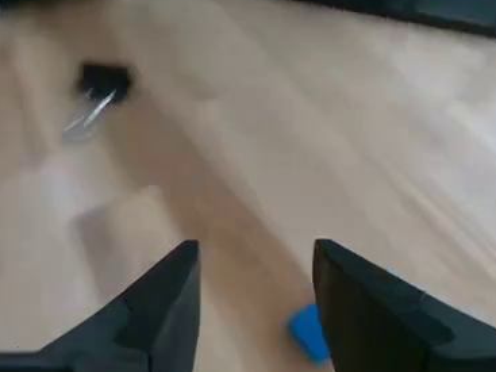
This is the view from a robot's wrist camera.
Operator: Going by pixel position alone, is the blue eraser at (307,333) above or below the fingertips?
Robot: Below.
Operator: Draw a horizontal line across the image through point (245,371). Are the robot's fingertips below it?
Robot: No.
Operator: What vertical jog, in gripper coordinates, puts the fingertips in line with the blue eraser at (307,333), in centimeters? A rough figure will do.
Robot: 6cm down.
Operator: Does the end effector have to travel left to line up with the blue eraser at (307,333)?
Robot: No.
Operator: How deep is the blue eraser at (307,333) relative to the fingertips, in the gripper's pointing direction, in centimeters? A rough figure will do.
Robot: 4cm.
